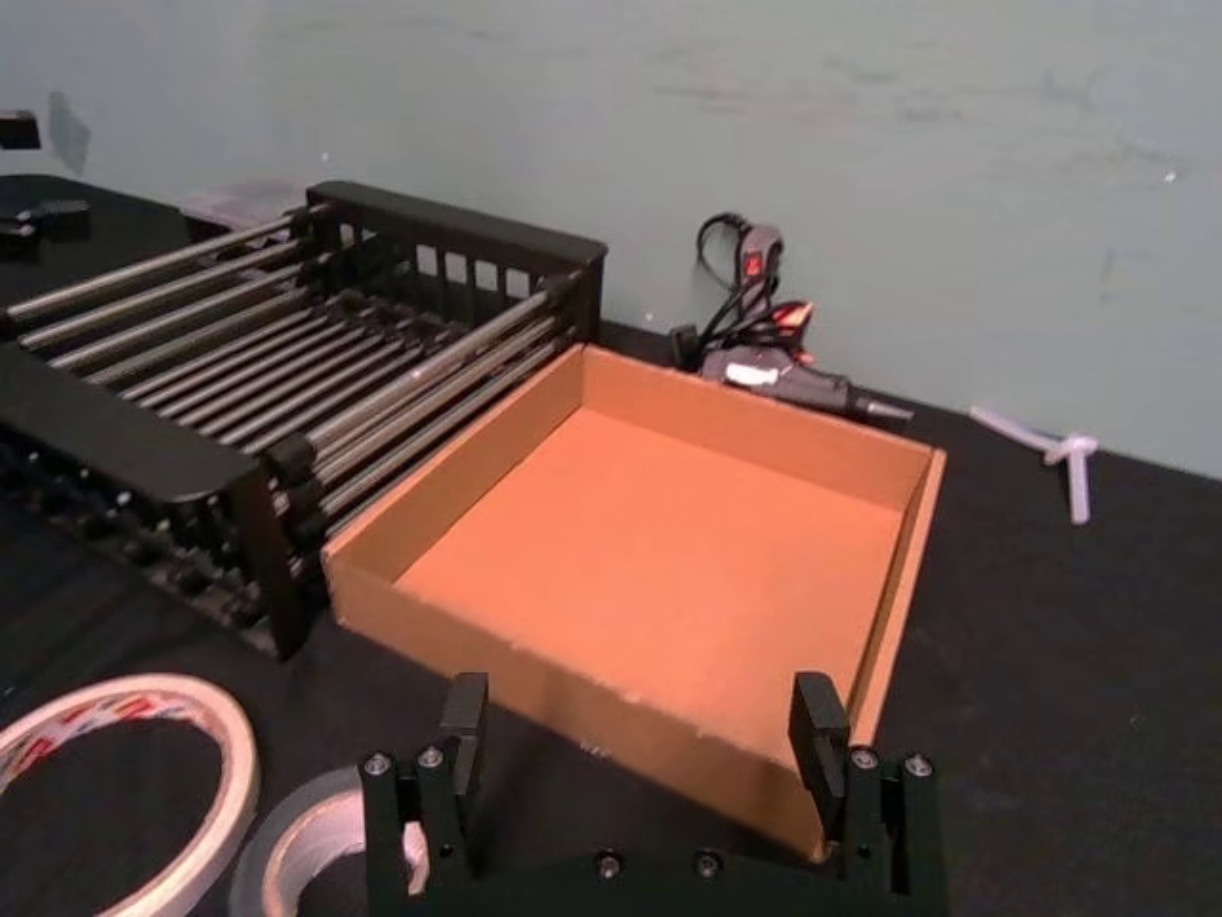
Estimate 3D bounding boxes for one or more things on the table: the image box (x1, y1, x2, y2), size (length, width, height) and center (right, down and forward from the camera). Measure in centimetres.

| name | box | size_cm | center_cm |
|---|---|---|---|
| cardboard box | [325, 346, 945, 854] | [20.3, 20.1, 3.8] | [2.4, 3.2, 32.8] |

